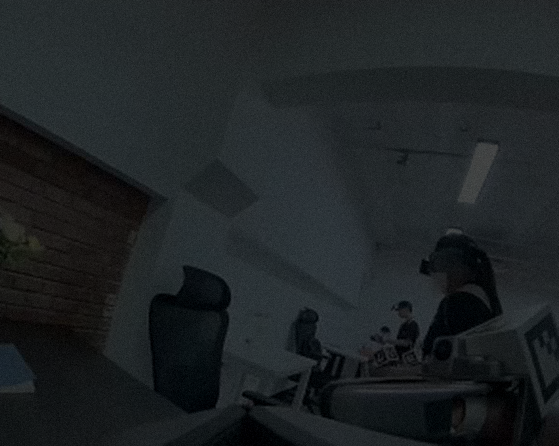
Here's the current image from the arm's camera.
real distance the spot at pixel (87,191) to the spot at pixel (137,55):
0.6 meters
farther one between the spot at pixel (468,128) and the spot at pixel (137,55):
The spot at pixel (468,128)
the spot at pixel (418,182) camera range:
3.7 meters
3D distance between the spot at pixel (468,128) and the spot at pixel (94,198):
3.2 meters
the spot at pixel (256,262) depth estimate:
2.3 meters
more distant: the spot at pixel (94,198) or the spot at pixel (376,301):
The spot at pixel (376,301)
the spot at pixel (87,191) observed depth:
1.0 meters
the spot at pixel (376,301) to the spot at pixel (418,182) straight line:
2.3 meters
